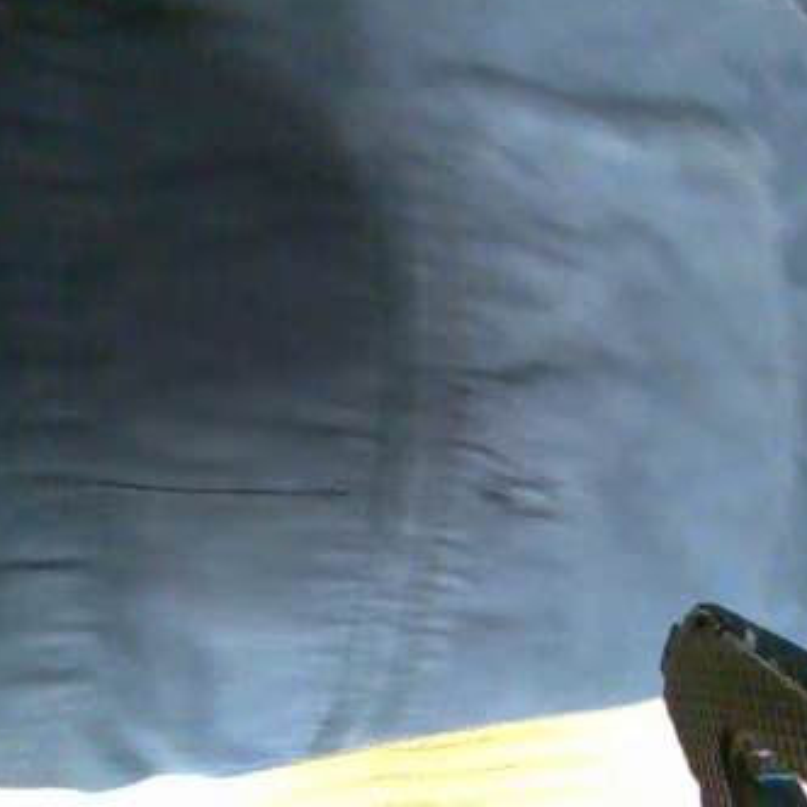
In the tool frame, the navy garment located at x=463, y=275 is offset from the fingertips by 4 centimetres right, 0 centimetres up and 13 centimetres forward.
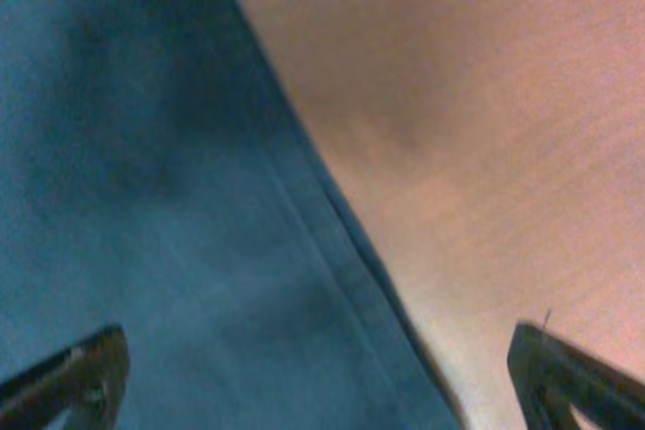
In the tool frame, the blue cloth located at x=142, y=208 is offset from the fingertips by 7 centimetres left, 1 centimetre up and 7 centimetres forward.
